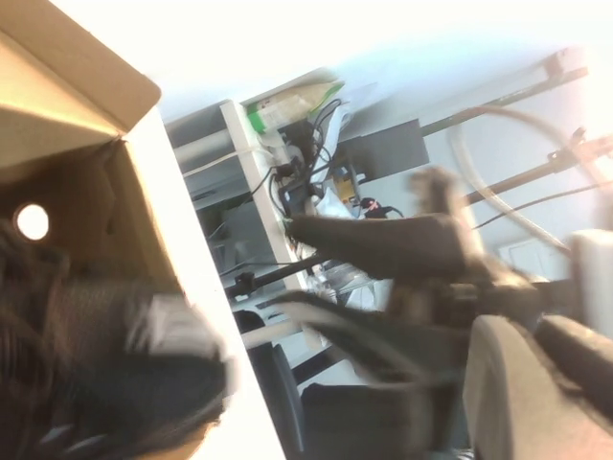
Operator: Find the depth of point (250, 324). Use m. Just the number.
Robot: 1.506
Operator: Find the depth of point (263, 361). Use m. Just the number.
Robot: 1.317
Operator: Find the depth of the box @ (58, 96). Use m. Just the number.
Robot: 0.348
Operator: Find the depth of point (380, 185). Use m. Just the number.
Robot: 2.361
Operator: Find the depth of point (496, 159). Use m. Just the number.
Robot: 2.271
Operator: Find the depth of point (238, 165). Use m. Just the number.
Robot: 1.356
